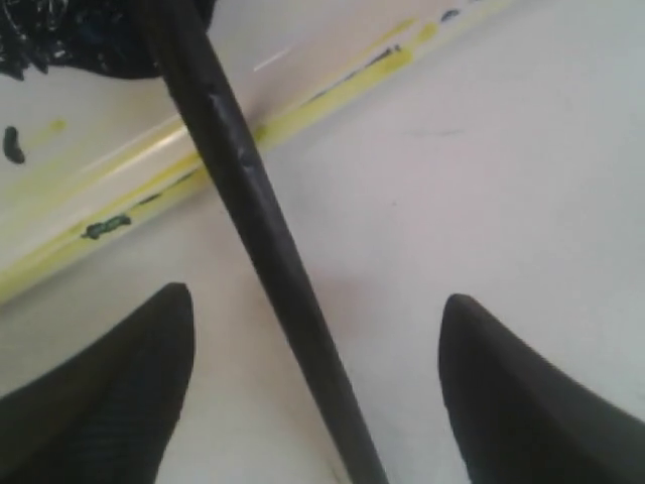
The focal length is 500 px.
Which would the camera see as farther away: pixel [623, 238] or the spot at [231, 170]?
pixel [623, 238]
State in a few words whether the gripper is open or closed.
The gripper is open.
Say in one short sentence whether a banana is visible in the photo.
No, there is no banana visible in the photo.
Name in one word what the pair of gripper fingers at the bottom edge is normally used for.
Grasping
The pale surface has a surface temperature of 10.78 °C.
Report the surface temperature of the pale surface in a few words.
10.78 °C
